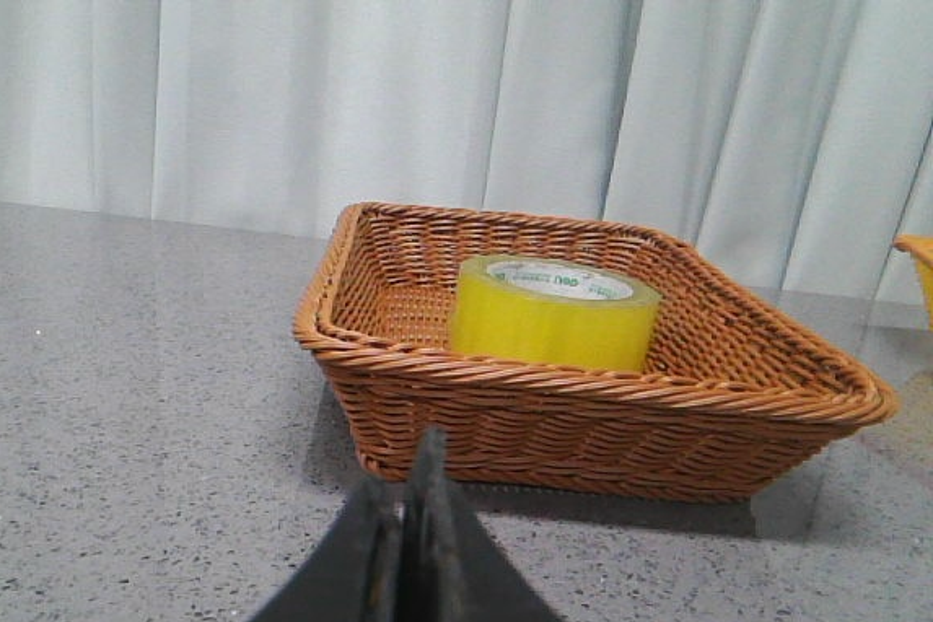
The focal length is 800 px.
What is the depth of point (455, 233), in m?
0.604
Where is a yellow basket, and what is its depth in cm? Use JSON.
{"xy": [909, 243], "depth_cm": 61.7}
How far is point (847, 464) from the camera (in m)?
0.410
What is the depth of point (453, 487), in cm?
10.4
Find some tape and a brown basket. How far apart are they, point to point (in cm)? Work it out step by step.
Tape: at (536, 310), depth ≈ 40.0 cm
Brown basket: at (740, 394), depth ≈ 29.5 cm
Difference across the image ≈ 6.9 cm
Depth difference = 40.0 − 29.5 = 10.5 cm
Total distance = √(difference across the image² + depth difference²) = √(6.9² + 10.5²) = 12.6 cm
